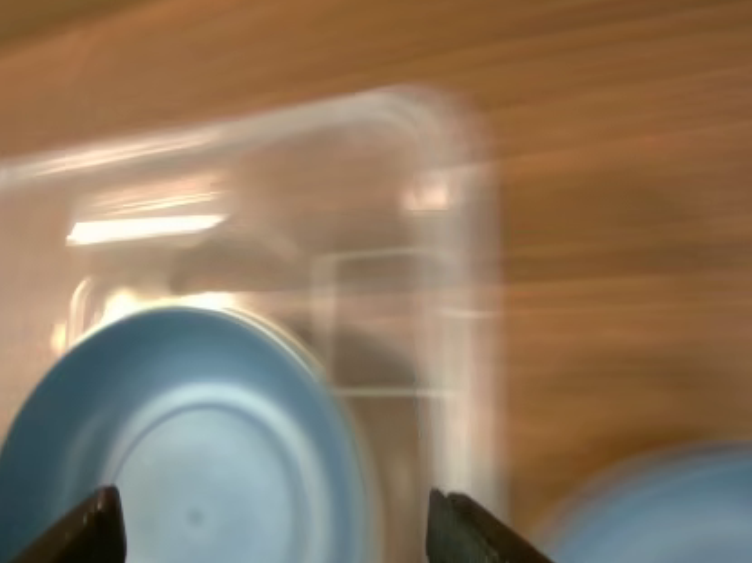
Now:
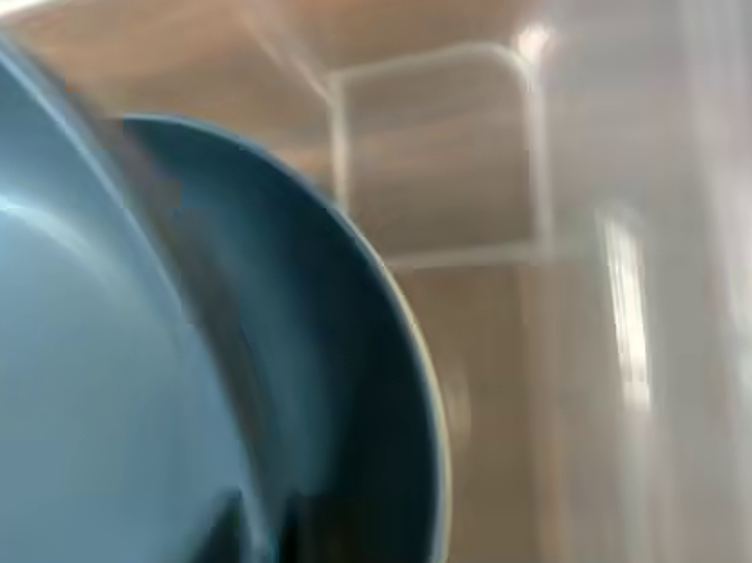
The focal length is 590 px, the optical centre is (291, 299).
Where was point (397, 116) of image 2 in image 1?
[362, 285]
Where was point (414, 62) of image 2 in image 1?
[375, 247]
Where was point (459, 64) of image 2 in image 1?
[406, 251]
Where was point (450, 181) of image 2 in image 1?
[396, 335]
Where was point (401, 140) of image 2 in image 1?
[364, 302]
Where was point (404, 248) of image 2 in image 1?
[363, 381]
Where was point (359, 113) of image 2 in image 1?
[335, 279]
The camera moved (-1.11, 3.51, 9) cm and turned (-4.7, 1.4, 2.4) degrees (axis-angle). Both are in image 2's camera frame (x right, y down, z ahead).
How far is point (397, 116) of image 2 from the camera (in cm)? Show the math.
Match in image 1: (362, 285)
Lens distortion: small
Without the rotation = (362, 285) rotated by (4.7, -1.4, -2.4) degrees = (346, 234)
Disparity in y = 234 - 116 = 118 px
Pixels from centre = 234 - 299 = -65 px
Depth = (focal length × move down - pixels from centre × move ahead) / disparity = (590 × 3.51 - (-65) × 9) / 118 = (2070.9 - (-585)) / 118 = 2655.9 / 118 = 22.5 cm
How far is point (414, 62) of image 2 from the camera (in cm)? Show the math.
Match in image 1: (375, 247)
Lens distortion: small
Without the rotation = (375, 247) rotated by (4.7, -1.4, -2.4) degrees = (358, 195)
Disparity in y = 195 - 62 = 133 px
Pixels from centre = 195 - 299 = -104 px
Depth = (focal length × move down - pixels from centre × move ahead) / disparity = (590 × 3.51 - (-104) × 9) / 133 = (2070.9 - (-936)) / 133 = 3006.9 / 133 = 22.6 cm
